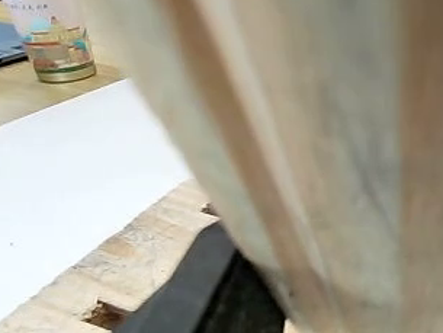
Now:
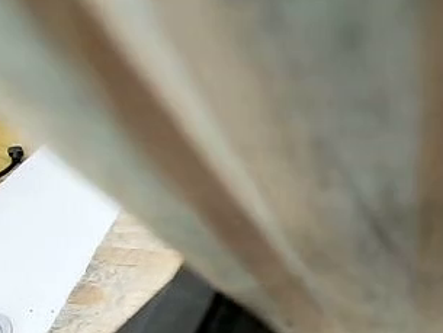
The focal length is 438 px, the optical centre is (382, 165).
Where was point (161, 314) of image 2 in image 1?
on the gripper
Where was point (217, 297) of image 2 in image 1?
on the gripper
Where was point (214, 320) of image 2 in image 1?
on the gripper
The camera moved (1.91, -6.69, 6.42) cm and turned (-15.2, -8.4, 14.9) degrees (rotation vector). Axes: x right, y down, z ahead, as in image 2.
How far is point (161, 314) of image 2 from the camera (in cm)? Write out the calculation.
Same point in image 1: it moves with the camera, so can't triangulate
Depth ≈ 6.1 cm
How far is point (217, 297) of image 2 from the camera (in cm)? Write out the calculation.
Same point in image 1: it moves with the camera, so can't triangulate
Depth ≈ 6.3 cm
